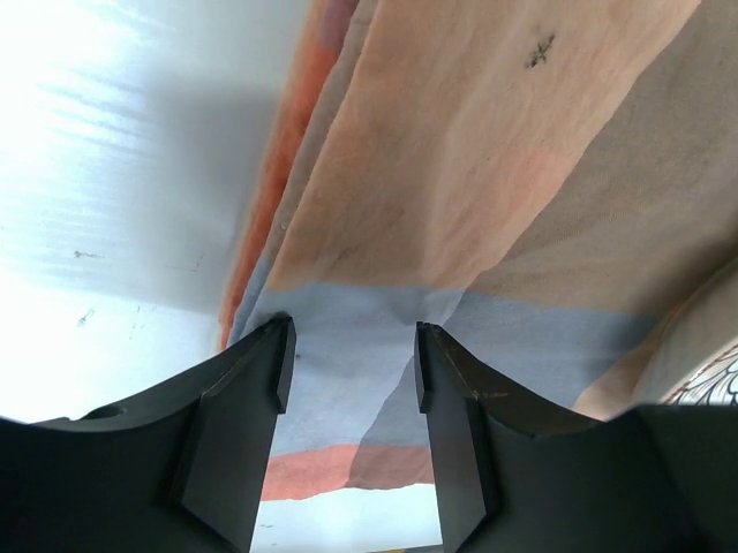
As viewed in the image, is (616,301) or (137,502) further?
(616,301)

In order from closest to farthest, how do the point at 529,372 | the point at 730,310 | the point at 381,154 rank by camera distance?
1. the point at 381,154
2. the point at 730,310
3. the point at 529,372

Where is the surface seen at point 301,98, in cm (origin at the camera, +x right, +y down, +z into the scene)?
(-1.4, -3.8, 9.5)

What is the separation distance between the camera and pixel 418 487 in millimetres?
283

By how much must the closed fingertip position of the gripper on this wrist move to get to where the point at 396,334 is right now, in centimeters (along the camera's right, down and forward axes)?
(1.5, 0.2, 0.8)

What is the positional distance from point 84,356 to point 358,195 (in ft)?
0.338

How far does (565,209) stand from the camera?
0.435ft

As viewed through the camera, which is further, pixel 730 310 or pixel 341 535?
pixel 341 535

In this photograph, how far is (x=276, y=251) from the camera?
0.121 metres

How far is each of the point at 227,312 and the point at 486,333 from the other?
92 millimetres

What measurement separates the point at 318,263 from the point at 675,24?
100 mm

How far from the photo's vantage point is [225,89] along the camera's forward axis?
93 millimetres

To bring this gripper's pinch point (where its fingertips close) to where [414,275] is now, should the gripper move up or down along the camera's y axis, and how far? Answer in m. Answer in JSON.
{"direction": "up", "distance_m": 0.018}

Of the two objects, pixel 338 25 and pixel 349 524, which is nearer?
pixel 338 25

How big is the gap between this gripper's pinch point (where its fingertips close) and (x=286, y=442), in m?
0.073

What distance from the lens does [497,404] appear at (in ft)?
0.259

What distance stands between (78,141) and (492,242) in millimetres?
108

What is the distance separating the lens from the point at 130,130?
96 mm

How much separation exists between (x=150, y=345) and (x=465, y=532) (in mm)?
111

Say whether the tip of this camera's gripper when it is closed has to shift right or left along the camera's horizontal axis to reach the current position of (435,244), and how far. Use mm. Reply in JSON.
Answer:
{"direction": "right", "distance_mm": 25}

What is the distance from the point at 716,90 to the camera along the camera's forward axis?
0.113m

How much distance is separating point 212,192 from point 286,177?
1.8 cm

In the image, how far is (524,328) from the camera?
0.170 meters

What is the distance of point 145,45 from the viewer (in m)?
0.085

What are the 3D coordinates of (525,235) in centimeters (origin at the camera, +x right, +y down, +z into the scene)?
(4.7, -1.4, 13.6)

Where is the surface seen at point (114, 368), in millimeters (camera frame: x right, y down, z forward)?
(-85, 29, 149)

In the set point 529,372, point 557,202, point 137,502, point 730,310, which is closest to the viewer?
point 137,502
